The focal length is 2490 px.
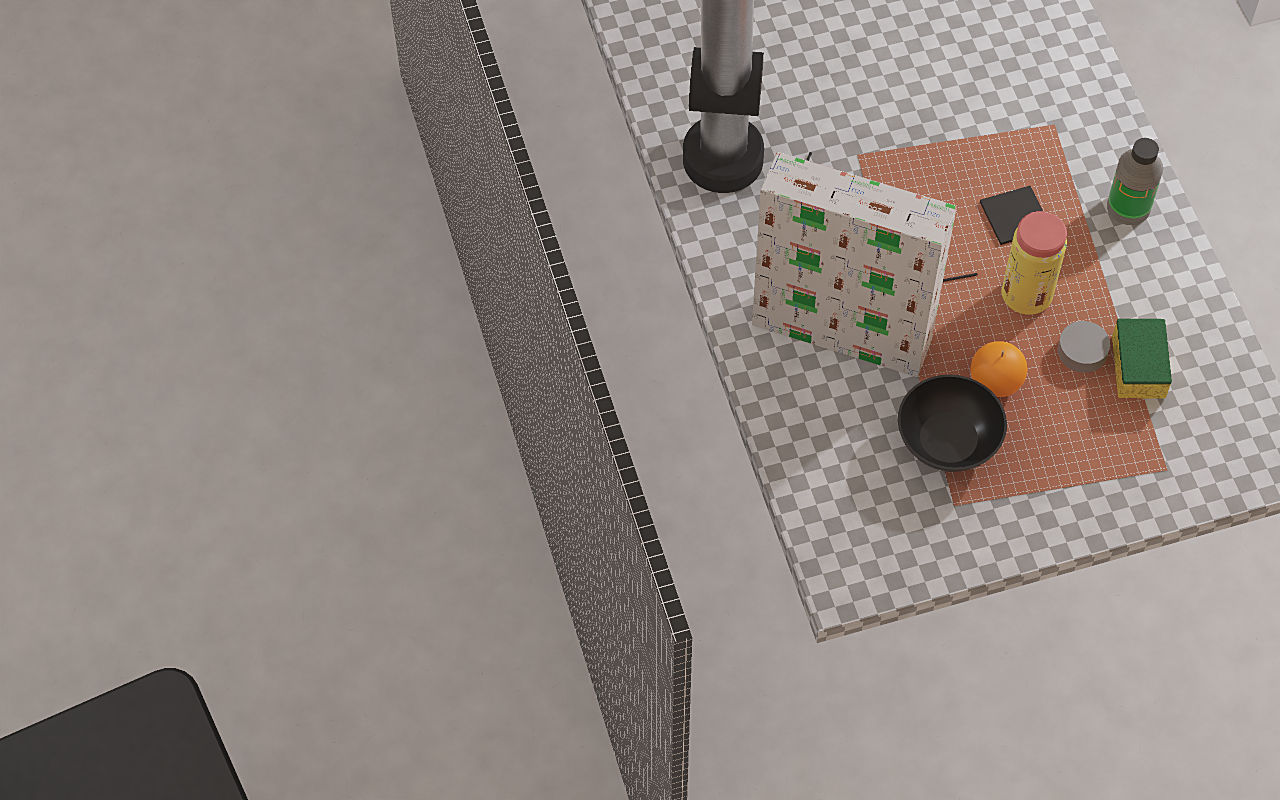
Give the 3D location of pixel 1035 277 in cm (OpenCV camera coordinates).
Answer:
(45.7, -14.1, 287.2)

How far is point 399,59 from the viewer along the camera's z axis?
13.609 ft

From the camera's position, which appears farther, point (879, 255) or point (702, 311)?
point (702, 311)

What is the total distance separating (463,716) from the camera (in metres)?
3.629

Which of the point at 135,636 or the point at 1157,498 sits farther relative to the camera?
the point at 135,636

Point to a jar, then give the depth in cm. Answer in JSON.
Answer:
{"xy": [1034, 263], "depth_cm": 284.8}

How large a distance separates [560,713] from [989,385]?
1046 mm

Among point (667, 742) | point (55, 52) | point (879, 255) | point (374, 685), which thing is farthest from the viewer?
point (55, 52)

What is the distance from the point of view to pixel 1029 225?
2846mm

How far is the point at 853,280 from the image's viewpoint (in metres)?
2.783

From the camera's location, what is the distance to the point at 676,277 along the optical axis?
4.003 meters

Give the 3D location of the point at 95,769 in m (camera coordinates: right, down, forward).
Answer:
(-0.679, 0.461, 3.102)

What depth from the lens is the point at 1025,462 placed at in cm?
285.1

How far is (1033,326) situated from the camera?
294.1cm

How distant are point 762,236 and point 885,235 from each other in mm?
156

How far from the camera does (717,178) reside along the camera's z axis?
3011 mm

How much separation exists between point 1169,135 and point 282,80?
1.489 metres

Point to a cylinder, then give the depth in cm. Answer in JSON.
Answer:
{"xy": [1083, 346], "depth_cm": 290.3}

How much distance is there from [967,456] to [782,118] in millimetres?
520
